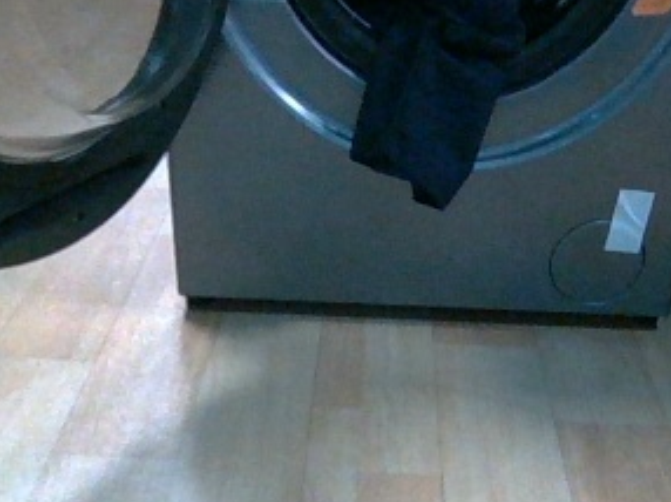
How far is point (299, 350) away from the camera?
3.658 ft

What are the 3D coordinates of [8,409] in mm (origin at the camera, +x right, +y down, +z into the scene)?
(-346, 168, 987)

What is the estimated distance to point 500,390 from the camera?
1060 millimetres

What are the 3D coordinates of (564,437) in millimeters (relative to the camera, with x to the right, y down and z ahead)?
(247, 200, 984)

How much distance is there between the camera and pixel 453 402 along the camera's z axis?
1.03m

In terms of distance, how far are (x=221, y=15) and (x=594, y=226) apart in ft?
1.62

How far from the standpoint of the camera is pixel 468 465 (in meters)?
0.94

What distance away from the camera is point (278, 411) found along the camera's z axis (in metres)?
1.01

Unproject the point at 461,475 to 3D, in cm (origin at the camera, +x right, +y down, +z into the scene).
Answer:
(12.7, 22.5, 92.0)

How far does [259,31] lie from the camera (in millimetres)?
1011

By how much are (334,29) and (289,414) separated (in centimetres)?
41.0

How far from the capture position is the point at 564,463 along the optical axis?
3.104 ft

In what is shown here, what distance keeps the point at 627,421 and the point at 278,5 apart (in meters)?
0.58

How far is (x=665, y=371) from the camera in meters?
1.11

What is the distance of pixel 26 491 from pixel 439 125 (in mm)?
557

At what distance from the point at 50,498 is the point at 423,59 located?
0.57 metres

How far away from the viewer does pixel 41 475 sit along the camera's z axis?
2.940ft
